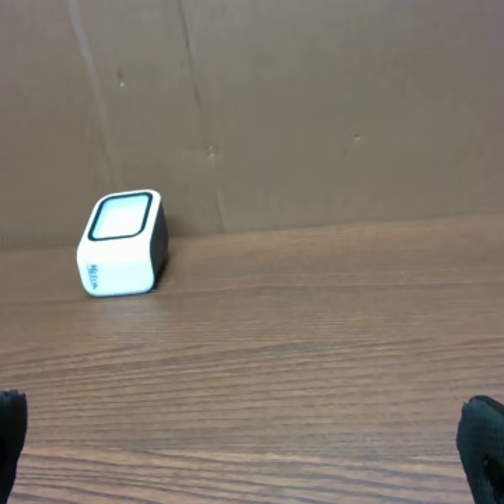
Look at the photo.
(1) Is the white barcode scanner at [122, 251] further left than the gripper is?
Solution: yes
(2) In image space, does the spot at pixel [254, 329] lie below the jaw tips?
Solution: no
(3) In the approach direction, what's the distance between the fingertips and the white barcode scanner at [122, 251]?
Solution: 0.389 metres
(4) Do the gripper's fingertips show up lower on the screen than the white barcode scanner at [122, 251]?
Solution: yes
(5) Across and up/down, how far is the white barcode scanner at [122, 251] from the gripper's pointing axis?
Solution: left 0.139 metres, down 0.141 metres
